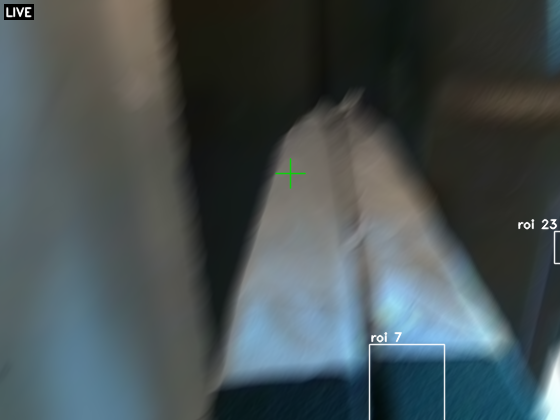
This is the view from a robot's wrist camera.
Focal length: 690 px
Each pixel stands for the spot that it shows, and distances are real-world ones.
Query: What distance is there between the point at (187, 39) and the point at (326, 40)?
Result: 0.044 m
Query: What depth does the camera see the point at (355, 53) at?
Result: 0.200 m
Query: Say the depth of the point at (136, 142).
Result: 0.236 m
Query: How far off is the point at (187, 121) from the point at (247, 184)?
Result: 0.030 m
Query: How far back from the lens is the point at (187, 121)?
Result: 0.228 m
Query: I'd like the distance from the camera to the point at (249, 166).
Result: 0.232 m
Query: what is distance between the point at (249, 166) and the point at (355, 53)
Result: 0.055 m
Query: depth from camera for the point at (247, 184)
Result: 0.236 m
